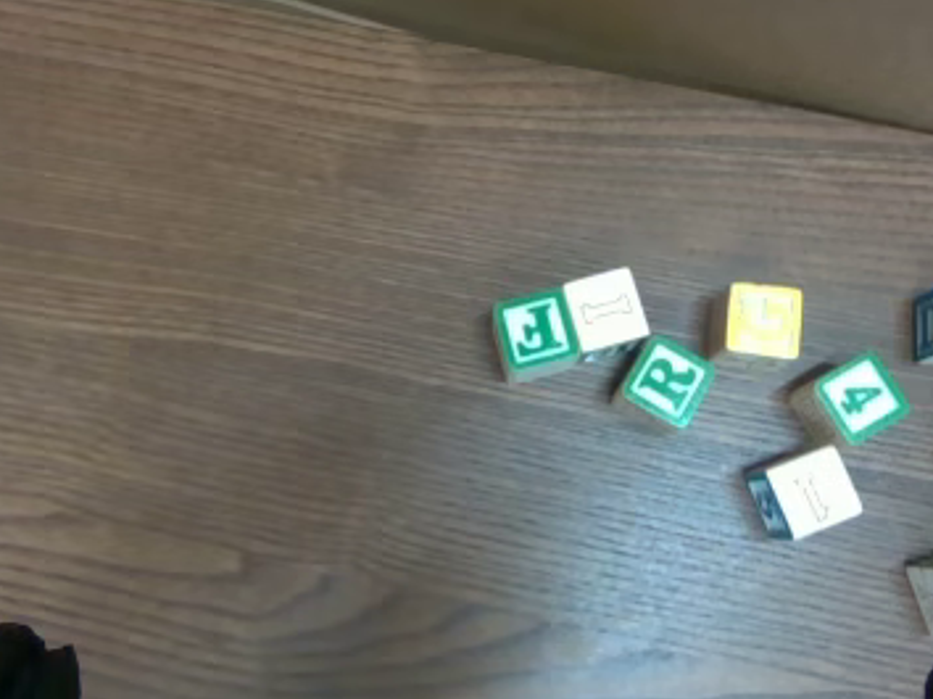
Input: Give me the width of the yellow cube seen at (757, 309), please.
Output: The yellow cube seen at (757, 309) is roughly 3.5 cm across.
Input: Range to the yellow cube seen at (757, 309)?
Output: The camera sees the yellow cube seen at (757, 309) at a depth of 35.6 cm.
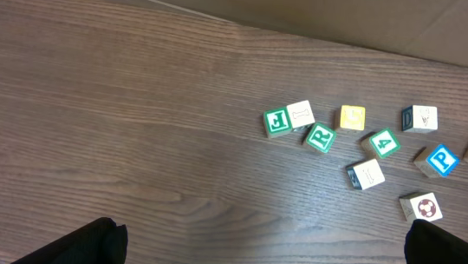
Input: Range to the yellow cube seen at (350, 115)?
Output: The camera sees the yellow cube seen at (350, 115) at a depth of 35.6 cm.
